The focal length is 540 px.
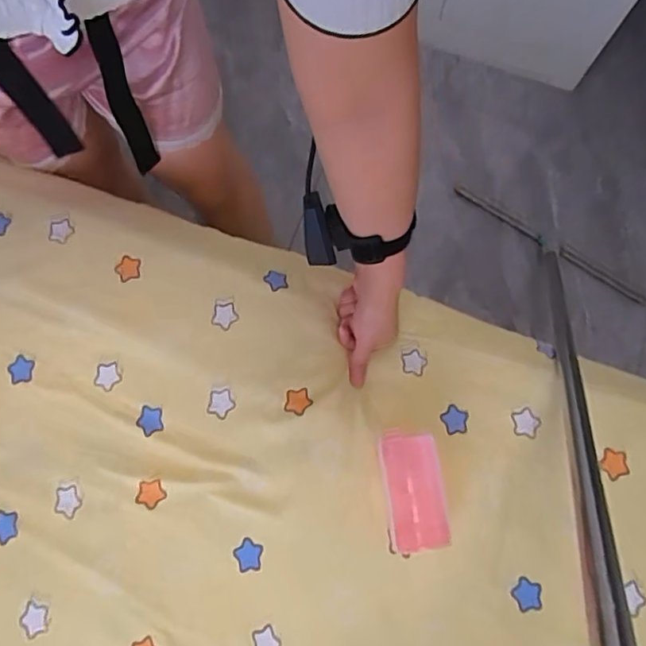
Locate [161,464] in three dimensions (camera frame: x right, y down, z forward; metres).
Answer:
(-0.173, 0.151, 0.578)

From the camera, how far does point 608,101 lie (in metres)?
1.233

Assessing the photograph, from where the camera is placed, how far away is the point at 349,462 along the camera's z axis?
23.23 inches

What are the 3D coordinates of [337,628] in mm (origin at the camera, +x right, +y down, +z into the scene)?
(14, 306, 552)

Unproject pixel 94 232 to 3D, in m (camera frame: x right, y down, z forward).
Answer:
(-0.271, -0.108, 0.635)

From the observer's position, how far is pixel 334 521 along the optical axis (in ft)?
1.890

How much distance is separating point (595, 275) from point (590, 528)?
94.9 cm

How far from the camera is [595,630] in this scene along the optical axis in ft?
0.966

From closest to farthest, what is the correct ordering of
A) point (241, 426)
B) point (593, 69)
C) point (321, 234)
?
point (321, 234) < point (241, 426) < point (593, 69)

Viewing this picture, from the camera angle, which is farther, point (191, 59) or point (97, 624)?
point (191, 59)

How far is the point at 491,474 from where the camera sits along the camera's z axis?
582 millimetres

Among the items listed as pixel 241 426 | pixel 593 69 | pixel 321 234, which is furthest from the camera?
pixel 593 69

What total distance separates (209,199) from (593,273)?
0.845m

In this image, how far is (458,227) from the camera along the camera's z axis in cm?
126.8

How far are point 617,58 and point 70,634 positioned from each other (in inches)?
57.31

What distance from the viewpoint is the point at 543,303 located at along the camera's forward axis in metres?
1.171

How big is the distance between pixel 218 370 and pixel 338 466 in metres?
0.167

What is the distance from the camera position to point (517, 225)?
124.8 cm

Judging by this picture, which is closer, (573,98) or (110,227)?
(110,227)

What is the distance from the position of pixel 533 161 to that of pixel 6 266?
3.693 feet

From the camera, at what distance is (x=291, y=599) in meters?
0.557

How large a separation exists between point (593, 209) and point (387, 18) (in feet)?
3.492
